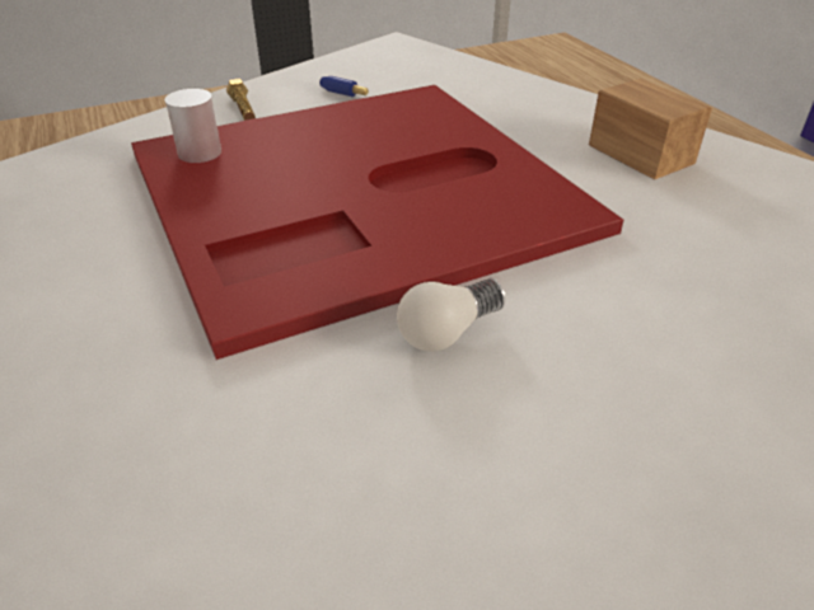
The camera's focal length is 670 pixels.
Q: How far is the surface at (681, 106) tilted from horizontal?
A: ~0 degrees.
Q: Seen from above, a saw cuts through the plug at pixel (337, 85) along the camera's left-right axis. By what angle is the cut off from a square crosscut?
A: ~60 degrees.
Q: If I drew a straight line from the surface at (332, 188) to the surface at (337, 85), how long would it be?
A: ~14.3 cm.
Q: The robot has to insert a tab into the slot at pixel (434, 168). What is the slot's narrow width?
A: ~3.2 cm.
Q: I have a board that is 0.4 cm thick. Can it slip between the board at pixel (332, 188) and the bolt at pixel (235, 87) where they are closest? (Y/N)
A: Y.
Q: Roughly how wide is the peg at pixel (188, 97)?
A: ~2.4 cm.
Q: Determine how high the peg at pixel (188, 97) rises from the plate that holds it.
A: ~3.2 cm.
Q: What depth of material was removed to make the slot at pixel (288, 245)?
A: ~0.5 cm.
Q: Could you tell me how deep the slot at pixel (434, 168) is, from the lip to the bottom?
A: ~0.6 cm.
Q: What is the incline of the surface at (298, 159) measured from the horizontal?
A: ~0 degrees.
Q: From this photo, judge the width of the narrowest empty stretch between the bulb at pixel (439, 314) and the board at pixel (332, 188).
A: ~1.5 cm.
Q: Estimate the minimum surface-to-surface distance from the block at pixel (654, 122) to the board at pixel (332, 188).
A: ~4.6 cm.
